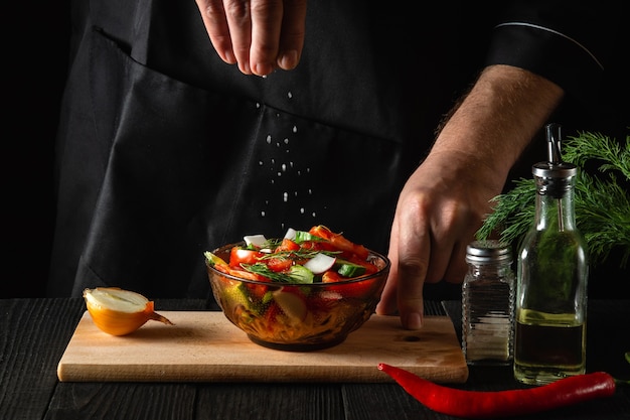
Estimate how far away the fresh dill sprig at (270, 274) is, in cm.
117.7
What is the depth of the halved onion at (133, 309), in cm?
123.3
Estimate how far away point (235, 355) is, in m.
1.19
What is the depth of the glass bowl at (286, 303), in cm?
117.8
